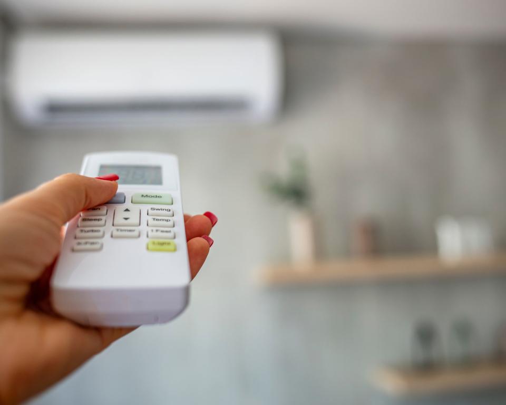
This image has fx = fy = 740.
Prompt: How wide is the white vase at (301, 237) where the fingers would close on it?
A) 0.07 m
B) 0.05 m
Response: A

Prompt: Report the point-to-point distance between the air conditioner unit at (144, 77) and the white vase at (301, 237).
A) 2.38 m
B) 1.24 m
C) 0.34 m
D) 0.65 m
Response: D

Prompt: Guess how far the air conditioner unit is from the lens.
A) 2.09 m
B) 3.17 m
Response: A

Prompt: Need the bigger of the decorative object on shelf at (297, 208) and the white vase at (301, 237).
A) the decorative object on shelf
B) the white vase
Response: A

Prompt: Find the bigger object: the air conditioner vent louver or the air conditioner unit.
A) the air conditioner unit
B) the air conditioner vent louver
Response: A

